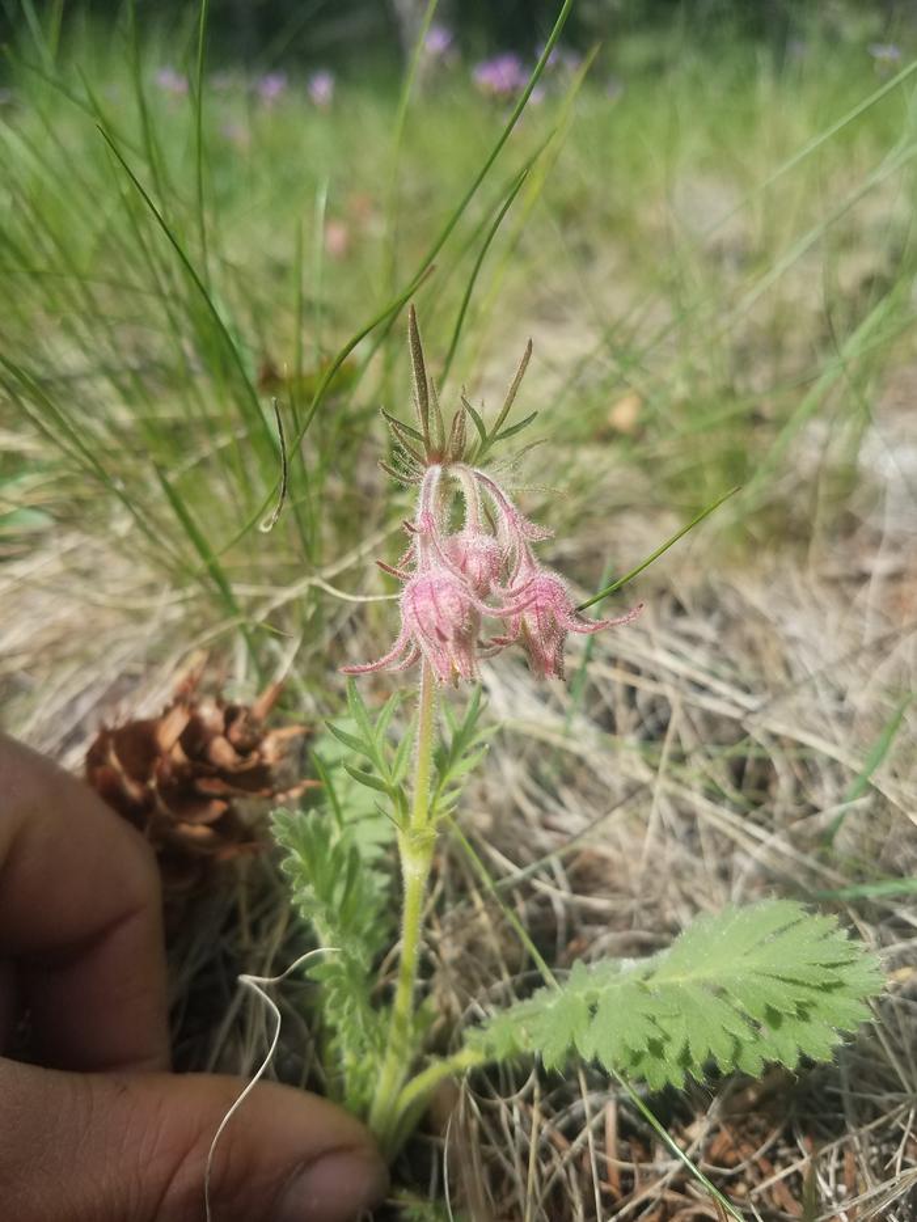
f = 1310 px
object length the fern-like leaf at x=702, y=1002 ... 49 mm
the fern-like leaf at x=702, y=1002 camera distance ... 155 mm
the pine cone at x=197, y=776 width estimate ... 30 mm
